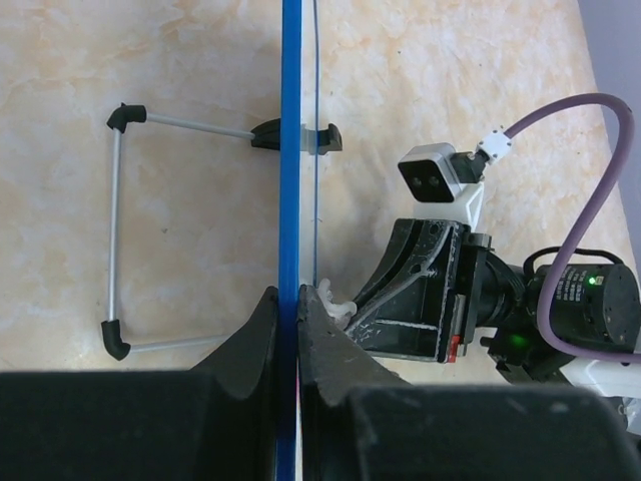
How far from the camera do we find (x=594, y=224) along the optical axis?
2.055ft

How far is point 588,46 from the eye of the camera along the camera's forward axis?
0.638 metres

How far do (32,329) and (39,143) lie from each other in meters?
0.113

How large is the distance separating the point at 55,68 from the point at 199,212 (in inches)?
5.03

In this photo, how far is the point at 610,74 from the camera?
0.653m

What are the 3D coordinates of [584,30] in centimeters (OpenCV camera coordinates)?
(37.0, -29.5, 62.9)

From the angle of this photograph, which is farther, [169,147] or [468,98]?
[468,98]

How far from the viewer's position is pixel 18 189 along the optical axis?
0.801 ft

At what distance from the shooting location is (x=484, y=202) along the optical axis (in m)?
0.490

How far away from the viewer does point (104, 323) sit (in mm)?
267

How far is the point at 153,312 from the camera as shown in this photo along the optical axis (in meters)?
0.287

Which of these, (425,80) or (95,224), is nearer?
(95,224)

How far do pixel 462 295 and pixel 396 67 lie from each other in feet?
0.771

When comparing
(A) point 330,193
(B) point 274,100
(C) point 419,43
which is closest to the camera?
(B) point 274,100

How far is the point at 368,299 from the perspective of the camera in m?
0.311

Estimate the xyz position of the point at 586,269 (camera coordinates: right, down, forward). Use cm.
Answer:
(19.2, 2.1, 32.5)

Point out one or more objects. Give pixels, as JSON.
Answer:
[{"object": "wire stand", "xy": [115, 229]}]

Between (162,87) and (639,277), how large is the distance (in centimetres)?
80.5
